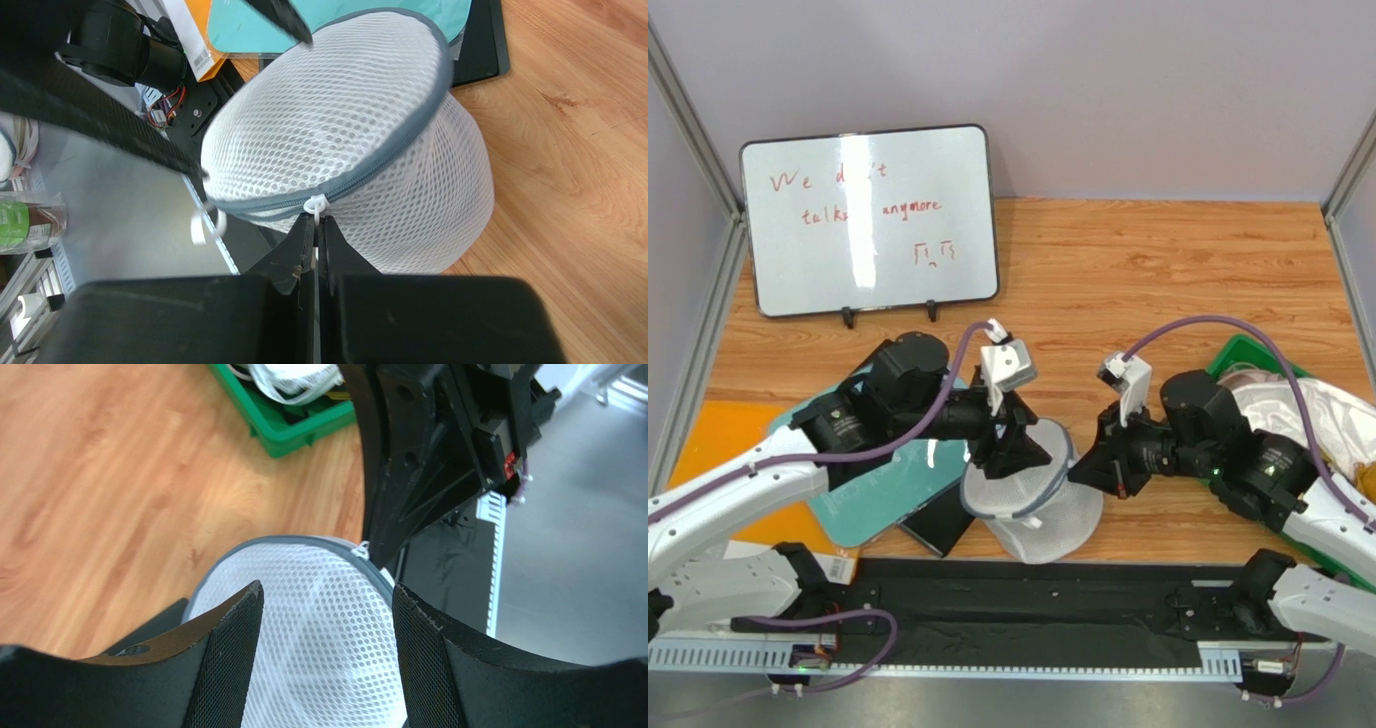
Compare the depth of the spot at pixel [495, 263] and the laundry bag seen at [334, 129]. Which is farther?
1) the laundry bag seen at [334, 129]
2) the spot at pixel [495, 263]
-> 2
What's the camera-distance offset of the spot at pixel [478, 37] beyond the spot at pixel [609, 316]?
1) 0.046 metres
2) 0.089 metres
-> 1
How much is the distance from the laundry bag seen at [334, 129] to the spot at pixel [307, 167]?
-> 0.020 metres.
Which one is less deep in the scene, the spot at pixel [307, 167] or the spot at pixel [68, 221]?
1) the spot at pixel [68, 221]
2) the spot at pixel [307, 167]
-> 2
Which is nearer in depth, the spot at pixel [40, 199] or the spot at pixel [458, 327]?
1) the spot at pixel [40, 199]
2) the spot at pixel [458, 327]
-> 2
